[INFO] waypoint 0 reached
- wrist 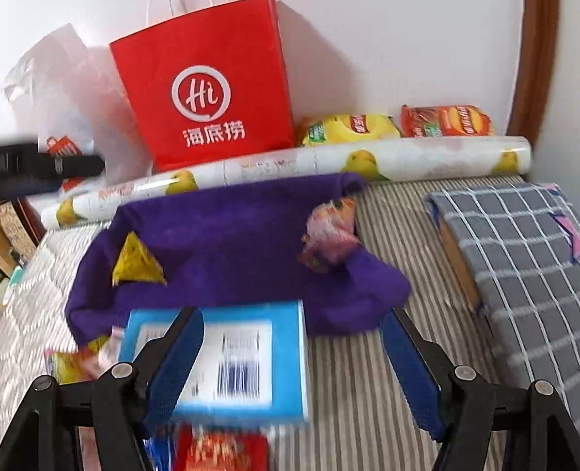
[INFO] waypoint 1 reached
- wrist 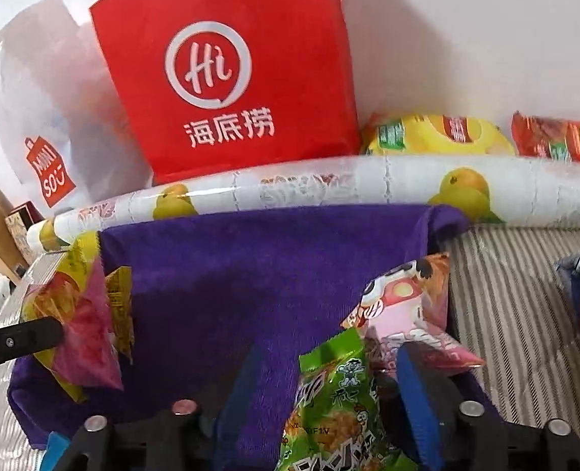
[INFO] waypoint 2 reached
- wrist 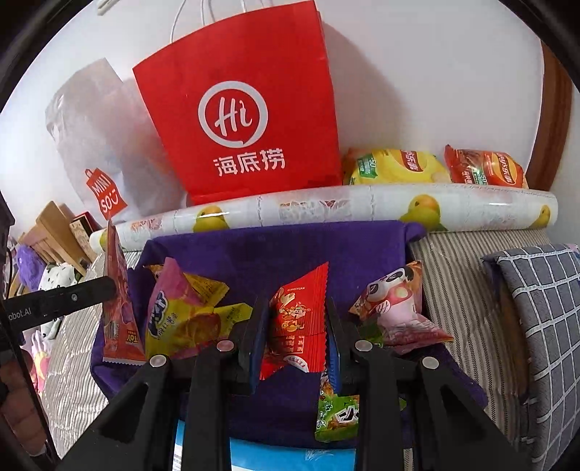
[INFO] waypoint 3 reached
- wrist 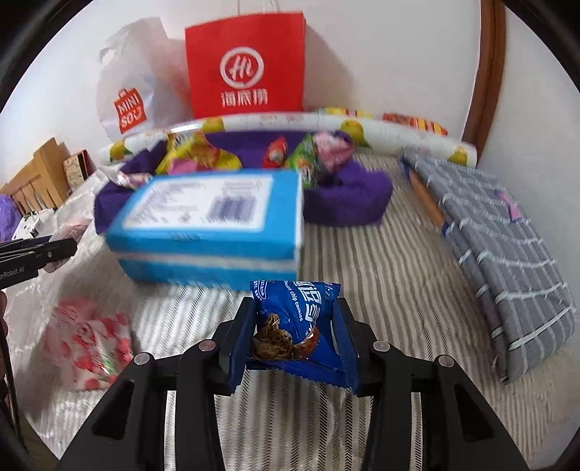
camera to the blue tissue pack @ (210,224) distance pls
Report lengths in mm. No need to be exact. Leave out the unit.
133

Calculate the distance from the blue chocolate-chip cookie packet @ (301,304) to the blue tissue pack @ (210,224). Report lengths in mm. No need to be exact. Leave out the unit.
74

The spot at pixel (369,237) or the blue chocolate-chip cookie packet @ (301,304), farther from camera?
spot at pixel (369,237)

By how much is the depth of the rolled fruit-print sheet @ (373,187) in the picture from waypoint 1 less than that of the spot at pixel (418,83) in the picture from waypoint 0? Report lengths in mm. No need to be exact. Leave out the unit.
221

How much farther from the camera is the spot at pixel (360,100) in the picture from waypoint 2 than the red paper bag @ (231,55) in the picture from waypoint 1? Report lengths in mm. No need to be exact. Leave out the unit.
48

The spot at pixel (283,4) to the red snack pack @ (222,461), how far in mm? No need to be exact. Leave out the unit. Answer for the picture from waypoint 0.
554

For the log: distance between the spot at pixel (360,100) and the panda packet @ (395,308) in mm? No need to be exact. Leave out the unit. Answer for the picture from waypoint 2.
301

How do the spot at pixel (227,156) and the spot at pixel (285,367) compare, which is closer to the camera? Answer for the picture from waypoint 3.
spot at pixel (285,367)

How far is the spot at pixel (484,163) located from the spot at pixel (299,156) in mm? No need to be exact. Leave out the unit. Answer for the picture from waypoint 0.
279

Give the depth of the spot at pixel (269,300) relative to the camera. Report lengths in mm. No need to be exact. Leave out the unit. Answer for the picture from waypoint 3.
114

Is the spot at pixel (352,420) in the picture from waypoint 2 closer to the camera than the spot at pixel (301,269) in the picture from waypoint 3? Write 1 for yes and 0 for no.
1

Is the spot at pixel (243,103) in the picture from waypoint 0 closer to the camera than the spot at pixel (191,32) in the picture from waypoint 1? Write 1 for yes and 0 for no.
0

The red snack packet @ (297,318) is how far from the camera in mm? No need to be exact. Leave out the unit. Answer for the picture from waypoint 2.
102

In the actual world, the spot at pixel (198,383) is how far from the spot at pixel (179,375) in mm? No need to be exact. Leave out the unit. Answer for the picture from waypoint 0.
121

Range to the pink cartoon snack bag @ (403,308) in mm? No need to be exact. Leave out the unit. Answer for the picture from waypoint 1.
123

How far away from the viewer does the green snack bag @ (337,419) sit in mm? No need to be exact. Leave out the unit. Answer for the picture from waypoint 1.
109

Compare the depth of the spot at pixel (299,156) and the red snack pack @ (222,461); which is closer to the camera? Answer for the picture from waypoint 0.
red snack pack @ (222,461)

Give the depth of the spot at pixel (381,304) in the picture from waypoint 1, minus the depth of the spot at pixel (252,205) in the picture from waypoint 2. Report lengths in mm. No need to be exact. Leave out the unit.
-116

